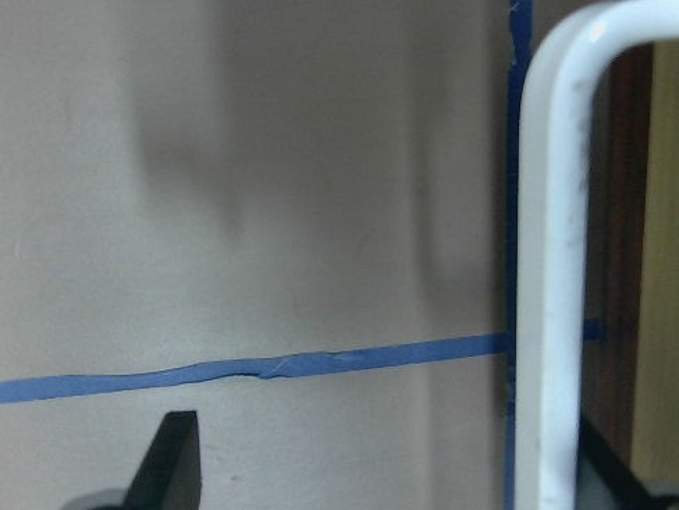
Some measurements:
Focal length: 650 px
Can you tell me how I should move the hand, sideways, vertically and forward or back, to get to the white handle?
About 4.7 centimetres right, 9.3 centimetres up and 0.8 centimetres back.
